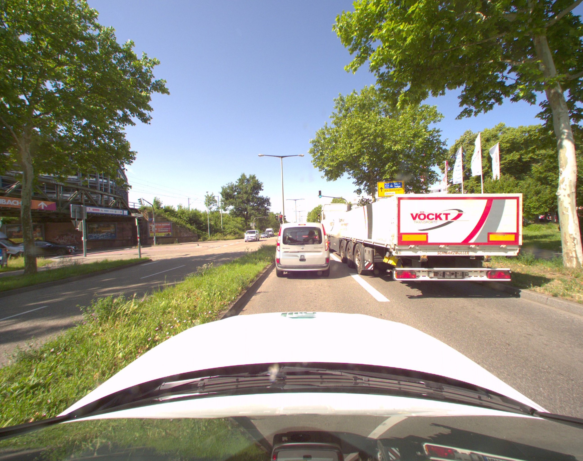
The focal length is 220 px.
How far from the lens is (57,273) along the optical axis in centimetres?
924

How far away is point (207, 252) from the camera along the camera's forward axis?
2030cm

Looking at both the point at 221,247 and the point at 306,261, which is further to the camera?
the point at 221,247

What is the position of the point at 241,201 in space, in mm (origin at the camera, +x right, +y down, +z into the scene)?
(-17481, -8812, 70360)

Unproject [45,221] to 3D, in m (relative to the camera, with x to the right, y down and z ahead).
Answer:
(-38.32, -1.11, 33.43)

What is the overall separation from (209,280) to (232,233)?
47188 mm

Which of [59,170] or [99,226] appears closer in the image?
[59,170]

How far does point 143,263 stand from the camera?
44.9ft

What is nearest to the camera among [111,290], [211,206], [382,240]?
[382,240]

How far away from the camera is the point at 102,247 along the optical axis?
36061mm

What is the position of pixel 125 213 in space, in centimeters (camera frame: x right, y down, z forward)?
(-2864, -256, 3667)

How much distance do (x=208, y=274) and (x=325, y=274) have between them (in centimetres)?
361

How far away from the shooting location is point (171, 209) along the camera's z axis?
148ft

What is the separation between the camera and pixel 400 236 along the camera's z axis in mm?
4432

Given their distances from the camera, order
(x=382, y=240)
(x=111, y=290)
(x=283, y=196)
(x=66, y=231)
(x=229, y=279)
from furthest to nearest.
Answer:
1. (x=66, y=231)
2. (x=283, y=196)
3. (x=111, y=290)
4. (x=229, y=279)
5. (x=382, y=240)

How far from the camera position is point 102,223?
36017 mm

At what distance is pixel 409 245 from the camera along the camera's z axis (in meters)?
4.71

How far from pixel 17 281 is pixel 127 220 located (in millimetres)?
37647

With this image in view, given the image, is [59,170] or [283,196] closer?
[59,170]

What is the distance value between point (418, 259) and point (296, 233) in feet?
14.1

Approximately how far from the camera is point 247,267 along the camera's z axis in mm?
7403

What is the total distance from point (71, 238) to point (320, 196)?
130ft

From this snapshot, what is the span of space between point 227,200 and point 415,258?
7182cm
